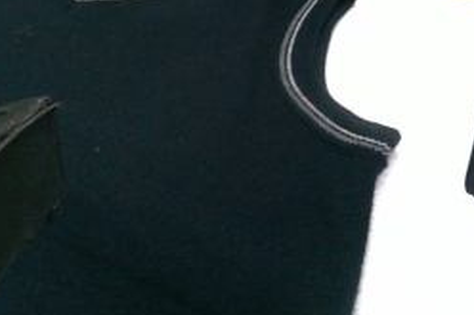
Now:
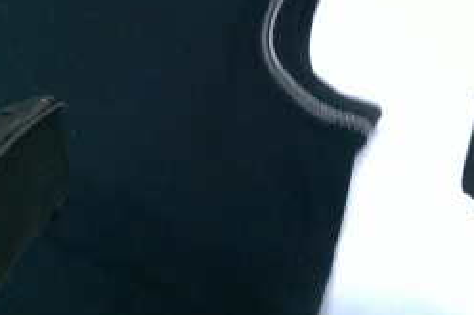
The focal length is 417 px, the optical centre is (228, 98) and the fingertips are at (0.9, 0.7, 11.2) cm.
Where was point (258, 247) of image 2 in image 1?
[285, 263]
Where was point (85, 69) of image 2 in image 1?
[108, 90]
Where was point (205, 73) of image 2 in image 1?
[226, 96]
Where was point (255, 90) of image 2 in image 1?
[275, 113]
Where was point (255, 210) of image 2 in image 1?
[280, 228]
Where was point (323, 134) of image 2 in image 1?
[344, 157]
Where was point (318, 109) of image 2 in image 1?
[338, 132]
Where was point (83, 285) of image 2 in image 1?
[112, 298]
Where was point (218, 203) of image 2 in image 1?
[244, 220]
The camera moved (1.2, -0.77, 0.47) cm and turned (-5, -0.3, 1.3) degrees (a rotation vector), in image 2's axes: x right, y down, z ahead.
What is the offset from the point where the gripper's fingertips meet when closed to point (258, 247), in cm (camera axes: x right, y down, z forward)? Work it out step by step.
Match in image 1: (285, 263)
Lens distortion: small
With the camera's turn undone = (285, 263) rotated by (5, 0.3, -1.3) degrees = (289, 221)
Disparity in x = 289 − 258 = 31 px
Pixels from centre = 289 − 228 = 61 px
Depth = (focal length × move right − pixels from centre × move ahead) ÷ disparity = (417 × 1.2 − 61 × 0.47) ÷ 31 = (500.4 − 28.67) ÷ 31 = 471.73 ÷ 31 = 15.2 cm
Right of the camera = (x − centre x) × depth ÷ focal length = (258 − 228) × 15.2 ÷ 417 = 1.1 cm
Down from the camera = (y − centre y) × depth ÷ focal length = (247 − 98) × 15.2 ÷ 417 = 5.4 cm
Offset = (right, down, depth) − fingertips = (1.1, 5.4, 15.2) − (0.9, 0.7, 11.2) = (0.2, 4.7, 4.0) cm
Between the fingers? no
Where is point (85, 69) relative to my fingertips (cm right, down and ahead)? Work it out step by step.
Match in image 1: (108, 90)
Lens distortion: small
With the camera's turn undone = (108, 90) rotated by (5, 0.3, -1.3) degrees = (109, 56)
Disparity in x = 109 − 85 = 24 px
Pixels from centre = 109 − 228 = -119 px
Depth = (focal length × move right − pixels from centre × move ahead) ÷ disparity = (417 × 1.2 − (-119) × 0.47) ÷ 24 = (500.4 − (-55.93)) ÷ 24 = 556.33 ÷ 24 = 23.2 cm
Right of the camera = (x − centre x) × depth ÷ focal length = (85 − 228) × 23.2 ÷ 417 = -8.0 cm
Down from the camera = (y − centre y) × depth ÷ focal length = (69 − 98) × 23.2 ÷ 417 = -1.6 cm
Offset = (right, down, depth) − fingertips = (-8.0, -1.6, 23.2) − (0.9, 0.7, 11.2) = (-8.9, -2.3, 12.0) cm
Between the fingers? no
